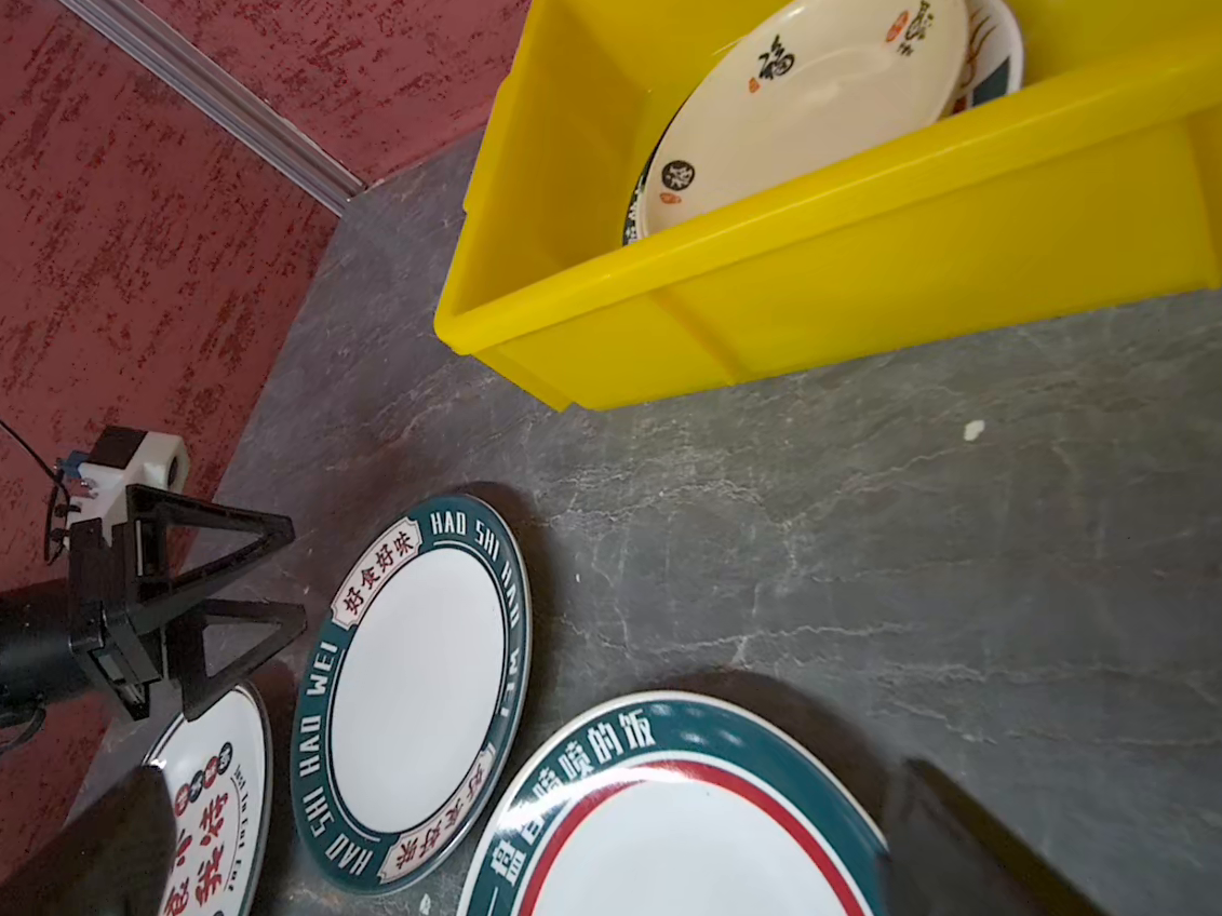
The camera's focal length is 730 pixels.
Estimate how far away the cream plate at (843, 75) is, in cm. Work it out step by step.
Physical size ≈ 14.3 cm
Edges: (662, 139), (967, 17)
Apparent size = √((967 - 662)² + (139 - 17)²) = 328 px
Distance from the camera = focal length · physical size / apparent size = 730 · 14.3 / 328 = 31.8 cm
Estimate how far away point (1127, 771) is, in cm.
18.3
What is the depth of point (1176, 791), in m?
0.176
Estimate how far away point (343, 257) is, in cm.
75.9
